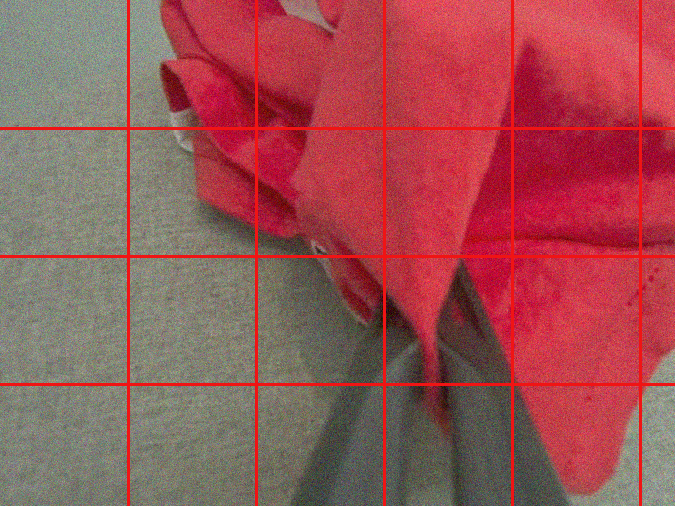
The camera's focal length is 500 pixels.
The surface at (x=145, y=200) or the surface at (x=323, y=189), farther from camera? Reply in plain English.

That would be the surface at (x=145, y=200).

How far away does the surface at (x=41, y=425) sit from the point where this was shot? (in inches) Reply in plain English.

Estimated at 4.8 in.

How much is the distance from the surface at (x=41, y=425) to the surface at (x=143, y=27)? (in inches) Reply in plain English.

Approximately 16.5 in.

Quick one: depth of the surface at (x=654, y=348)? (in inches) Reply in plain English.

Close to 4.2 in.

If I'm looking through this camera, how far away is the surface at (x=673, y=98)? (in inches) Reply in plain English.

The depth is 3.6 in.

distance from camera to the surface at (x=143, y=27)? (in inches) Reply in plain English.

17.7 in.

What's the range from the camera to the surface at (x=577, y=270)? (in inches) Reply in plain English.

That's 4.0 in.

